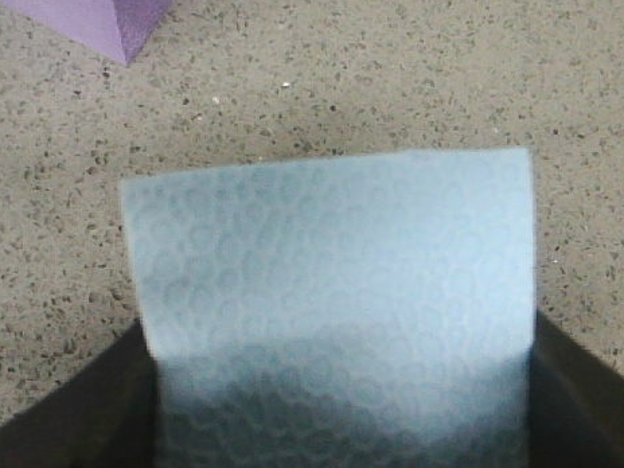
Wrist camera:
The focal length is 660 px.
### What's the distance between pixel (518, 195) and pixel (495, 357)? In cm, please.
approximately 2.3 centimeters

### Next: pixel (504, 443) or pixel (609, 0), which is closer to the camera?
pixel (504, 443)

### How far away does pixel (518, 195) sit from the point where this was shot? In cm, please.
approximately 9.2 centimeters

### What's the z-distance of pixel (495, 357) from the camera? In cm, please.
approximately 9.4 centimeters

### In this image, which is closer: pixel (41, 8) or pixel (331, 0)?
pixel (41, 8)

